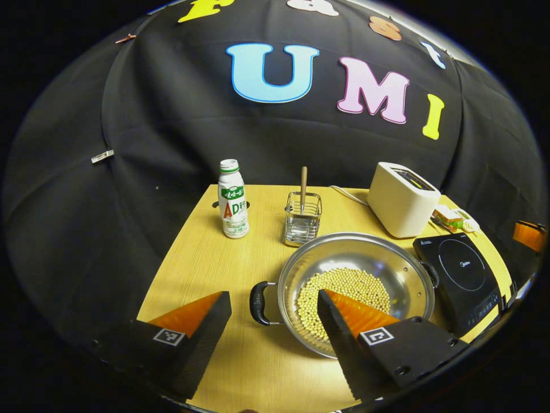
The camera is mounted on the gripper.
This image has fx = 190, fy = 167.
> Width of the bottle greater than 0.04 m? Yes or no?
Yes
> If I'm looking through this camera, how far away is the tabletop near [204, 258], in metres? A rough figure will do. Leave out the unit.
0.36
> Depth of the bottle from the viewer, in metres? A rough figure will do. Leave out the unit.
0.36
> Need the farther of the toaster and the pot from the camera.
toaster
